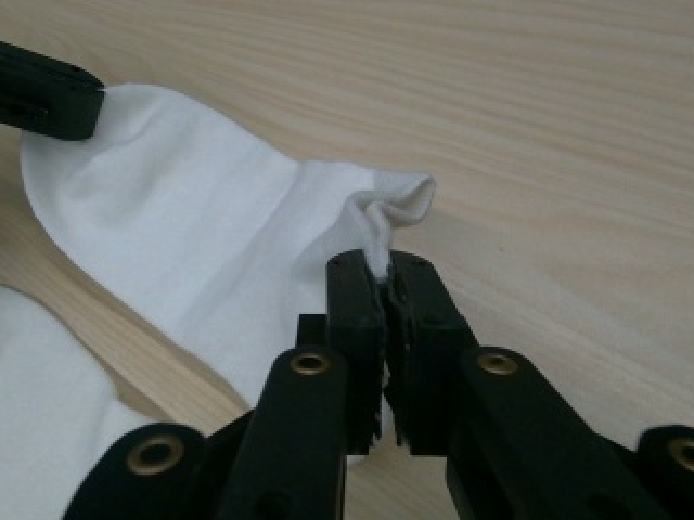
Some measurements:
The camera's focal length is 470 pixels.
Q: What's the distance from my viewpoint to the spot at pixel (653,282)? (in centimeters) Return JSON.
A: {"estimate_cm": 15.0}
Q: Give the range difference of the spot at pixel (547,198) relative to the spot at pixel (595,328). (in centimeters) Return JSON.
A: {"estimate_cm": 2.5}
Q: Could you estimate how far the spot at pixel (159,397) is from the camera? (in centimeters) Return JSON.
A: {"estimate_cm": 15.7}
Q: If you measured from the camera, would the spot at pixel (265,271) or the spot at pixel (417,328) be closer? Return JSON.
A: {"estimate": "spot at pixel (417,328)"}
Q: Could you estimate how far the sock @ (200,228) is from the camera? (in centimeters) Return JSON.
A: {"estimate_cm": 18.5}
Q: Measure how far the spot at pixel (87,358) and the sock @ (200,228) are from each other. (in centimeters) Return JSON.
A: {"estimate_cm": 6.3}
Q: What depth does the camera see the spot at pixel (87,358) at? (in centimeters) Return JSON.
A: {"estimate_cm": 16.7}
